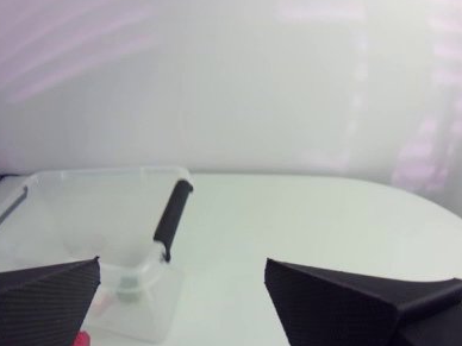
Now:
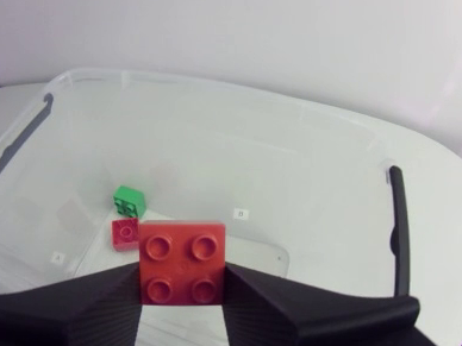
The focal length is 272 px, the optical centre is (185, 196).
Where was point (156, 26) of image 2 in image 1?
[123, 134]
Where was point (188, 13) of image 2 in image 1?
[141, 123]
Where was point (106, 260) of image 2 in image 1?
hidden
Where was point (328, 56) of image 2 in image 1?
[239, 136]
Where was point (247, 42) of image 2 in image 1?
[181, 138]
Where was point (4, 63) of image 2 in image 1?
[23, 157]
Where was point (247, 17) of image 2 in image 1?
[178, 120]
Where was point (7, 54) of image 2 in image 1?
[26, 150]
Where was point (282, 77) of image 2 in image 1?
[212, 160]
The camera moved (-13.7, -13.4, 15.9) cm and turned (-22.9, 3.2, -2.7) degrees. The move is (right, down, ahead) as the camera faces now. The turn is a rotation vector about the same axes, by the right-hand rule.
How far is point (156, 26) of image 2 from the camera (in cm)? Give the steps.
Same point in image 1: (123, 134)
Lens distortion: too large to triangulate
Depth by eye ≈ 41.5 cm
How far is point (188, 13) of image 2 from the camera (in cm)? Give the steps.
Same point in image 1: (141, 123)
Lens distortion: too large to triangulate
Depth by eye ≈ 38.2 cm
